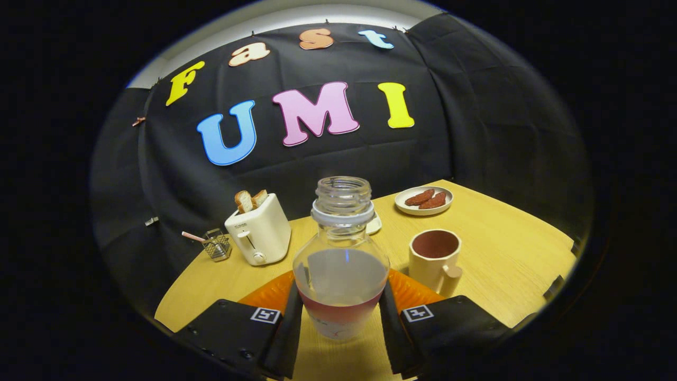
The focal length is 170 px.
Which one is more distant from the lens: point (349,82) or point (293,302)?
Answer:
That would be point (349,82).
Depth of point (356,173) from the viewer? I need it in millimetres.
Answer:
The camera is 778 millimeters from point (356,173).
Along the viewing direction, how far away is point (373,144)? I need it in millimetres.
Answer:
Close to 758 millimeters.
